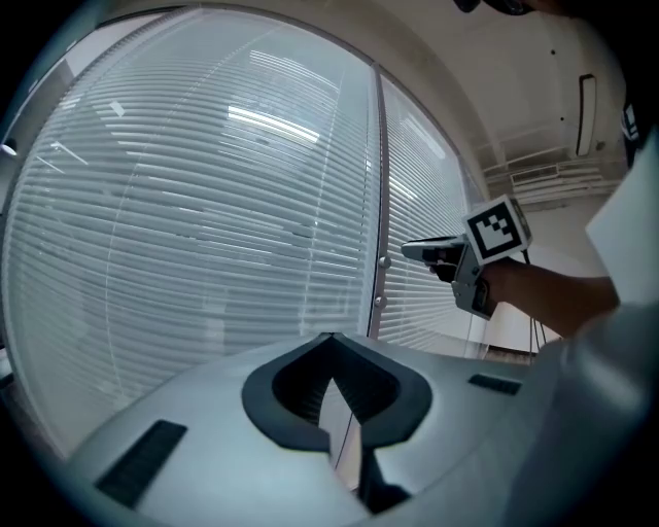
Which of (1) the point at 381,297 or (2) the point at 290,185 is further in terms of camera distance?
(1) the point at 381,297

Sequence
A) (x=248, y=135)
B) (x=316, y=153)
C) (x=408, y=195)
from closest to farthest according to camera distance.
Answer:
(x=248, y=135)
(x=316, y=153)
(x=408, y=195)

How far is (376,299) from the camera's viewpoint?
1.210 feet

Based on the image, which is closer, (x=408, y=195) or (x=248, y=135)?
(x=248, y=135)

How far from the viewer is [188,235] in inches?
7.60

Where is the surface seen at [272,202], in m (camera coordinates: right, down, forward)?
(-0.106, -0.110, 0.266)

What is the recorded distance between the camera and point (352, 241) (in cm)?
35.5

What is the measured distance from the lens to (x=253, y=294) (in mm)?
245

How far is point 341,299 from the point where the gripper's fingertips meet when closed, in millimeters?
225

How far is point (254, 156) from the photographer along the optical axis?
0.246m

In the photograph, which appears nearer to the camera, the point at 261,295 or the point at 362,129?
the point at 261,295

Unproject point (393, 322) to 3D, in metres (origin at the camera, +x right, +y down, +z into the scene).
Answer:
(0.184, 0.175, 0.413)

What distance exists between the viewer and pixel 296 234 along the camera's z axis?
0.944 ft

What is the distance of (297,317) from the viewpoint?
0.281 meters

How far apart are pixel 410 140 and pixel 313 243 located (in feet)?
2.316

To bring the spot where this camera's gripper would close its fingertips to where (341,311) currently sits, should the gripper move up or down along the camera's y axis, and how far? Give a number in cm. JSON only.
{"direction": "down", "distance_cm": 5.5}

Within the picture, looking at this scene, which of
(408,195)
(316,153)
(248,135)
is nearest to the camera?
(248,135)

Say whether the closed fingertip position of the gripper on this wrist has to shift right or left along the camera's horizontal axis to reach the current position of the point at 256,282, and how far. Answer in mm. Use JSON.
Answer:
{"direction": "left", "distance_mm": 132}

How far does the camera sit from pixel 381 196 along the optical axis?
39.7cm

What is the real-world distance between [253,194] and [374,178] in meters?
0.324

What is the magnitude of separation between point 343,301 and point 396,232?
261 mm

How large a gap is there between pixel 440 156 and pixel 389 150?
0.656m

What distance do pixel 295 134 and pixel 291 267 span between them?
0.299 meters

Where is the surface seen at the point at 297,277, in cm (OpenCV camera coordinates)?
(-6.2, 2.9, 28.6)

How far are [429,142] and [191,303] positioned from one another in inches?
49.46

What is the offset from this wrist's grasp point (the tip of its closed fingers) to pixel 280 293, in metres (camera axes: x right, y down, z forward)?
(-0.097, 0.004, 0.158)

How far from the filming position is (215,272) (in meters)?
0.215
